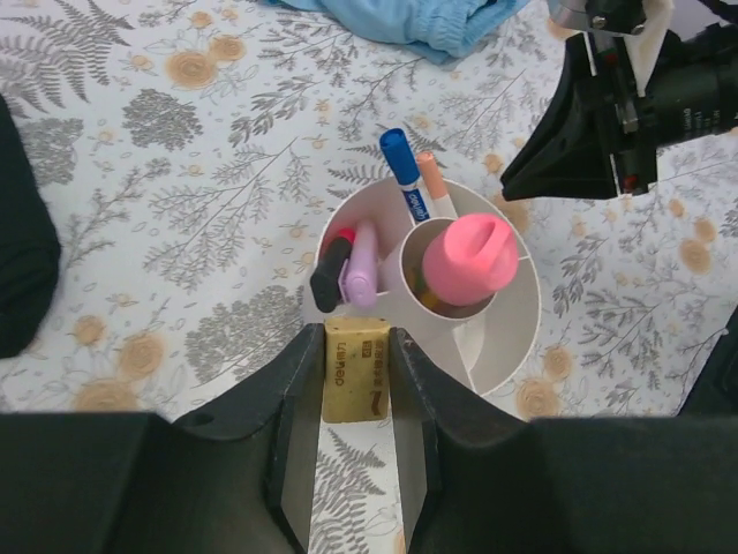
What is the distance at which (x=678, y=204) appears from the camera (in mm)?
489

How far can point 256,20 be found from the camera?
427mm

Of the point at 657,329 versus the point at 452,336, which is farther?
the point at 657,329

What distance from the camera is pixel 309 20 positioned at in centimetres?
44.3

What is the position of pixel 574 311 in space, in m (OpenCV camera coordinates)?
(0.196, 0.027, 0.412)

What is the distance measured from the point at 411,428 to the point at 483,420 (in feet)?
0.052

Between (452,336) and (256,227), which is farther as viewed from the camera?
(256,227)

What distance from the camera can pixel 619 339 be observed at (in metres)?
0.413

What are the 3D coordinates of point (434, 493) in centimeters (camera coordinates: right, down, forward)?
(1.0, 2.9, 6.2)

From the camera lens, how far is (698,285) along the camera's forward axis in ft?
1.504

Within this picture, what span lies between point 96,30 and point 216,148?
149 millimetres

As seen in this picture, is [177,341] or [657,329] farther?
[657,329]

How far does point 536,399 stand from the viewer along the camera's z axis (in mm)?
374

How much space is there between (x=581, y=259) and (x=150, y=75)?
1.390 ft

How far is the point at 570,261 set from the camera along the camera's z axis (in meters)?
0.428

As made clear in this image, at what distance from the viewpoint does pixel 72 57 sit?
369 mm

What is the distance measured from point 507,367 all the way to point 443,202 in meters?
0.113
